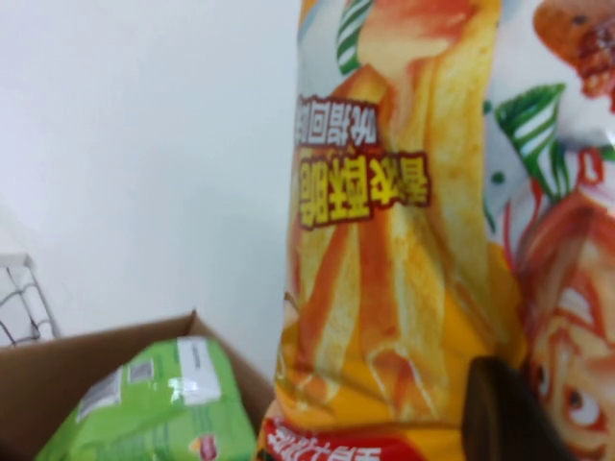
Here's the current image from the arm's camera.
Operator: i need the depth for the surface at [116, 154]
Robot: ~57.9 centimetres
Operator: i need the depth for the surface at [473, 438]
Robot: ~10.9 centimetres
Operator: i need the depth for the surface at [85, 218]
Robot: ~59.7 centimetres
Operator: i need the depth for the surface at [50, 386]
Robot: ~37.1 centimetres
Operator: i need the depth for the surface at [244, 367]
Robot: ~47.2 centimetres
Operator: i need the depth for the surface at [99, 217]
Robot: ~58.6 centimetres
